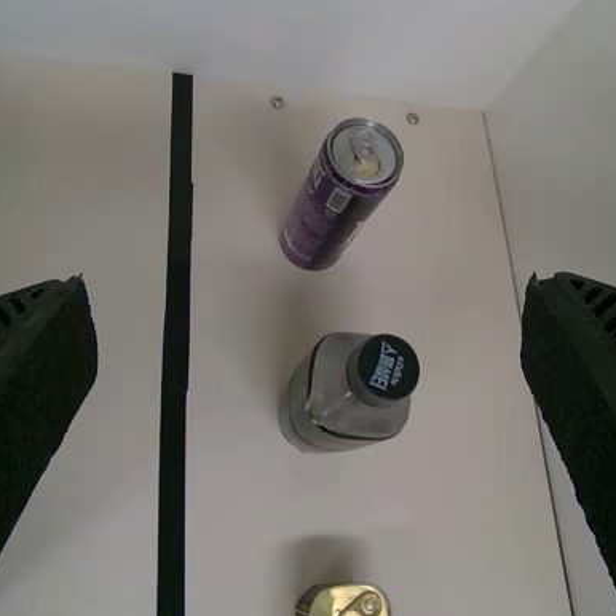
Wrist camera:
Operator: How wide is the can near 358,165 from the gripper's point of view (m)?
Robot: My estimate is 0.052 m.
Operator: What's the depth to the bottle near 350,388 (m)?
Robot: It's about 0.357 m away.
